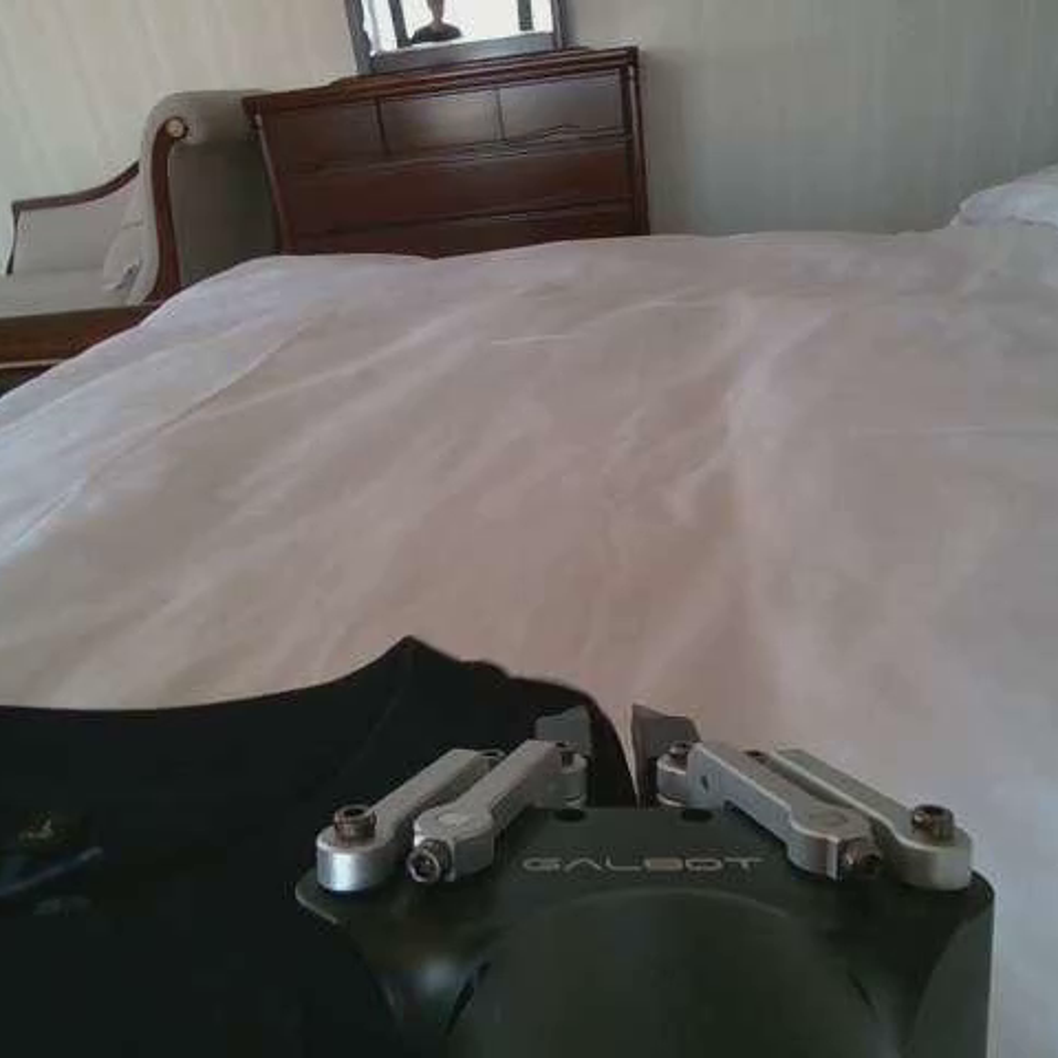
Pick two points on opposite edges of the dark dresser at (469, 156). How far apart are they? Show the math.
True size: about 110.3 cm
Edge pixels: (271, 178), (639, 138)
Size in pixels = sqrt((639 - 271)^2 + (178 - 138)^2) = 370 px
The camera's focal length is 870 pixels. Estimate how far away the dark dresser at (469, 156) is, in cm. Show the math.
Distance from the camera = focal length * true size / size in pixels = 870 * 110.3 / 370 = 259.4 cm
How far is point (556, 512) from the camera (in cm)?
43.5
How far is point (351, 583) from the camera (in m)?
0.394
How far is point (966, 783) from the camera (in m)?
0.257
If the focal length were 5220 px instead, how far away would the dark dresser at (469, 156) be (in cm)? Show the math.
Distance from the camera = focal length * true size / size in pixels = 5220 * 110.3 / 370 = 1556.1 cm
